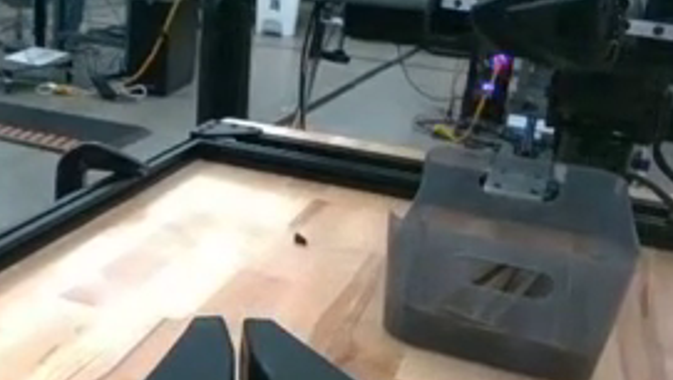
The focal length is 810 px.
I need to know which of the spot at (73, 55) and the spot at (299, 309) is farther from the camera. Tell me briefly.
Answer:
Farther: the spot at (73, 55)
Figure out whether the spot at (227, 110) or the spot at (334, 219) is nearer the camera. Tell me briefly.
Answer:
I'd say the spot at (334, 219).
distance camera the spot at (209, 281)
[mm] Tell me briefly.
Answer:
The camera is 556 mm from the spot at (209, 281).
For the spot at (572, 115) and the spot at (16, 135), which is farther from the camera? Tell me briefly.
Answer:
The spot at (16, 135) is further away.
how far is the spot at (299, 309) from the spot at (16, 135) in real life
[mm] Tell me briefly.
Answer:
Roughly 3470 mm.
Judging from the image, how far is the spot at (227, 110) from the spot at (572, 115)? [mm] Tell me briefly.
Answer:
Around 1471 mm, point to point.
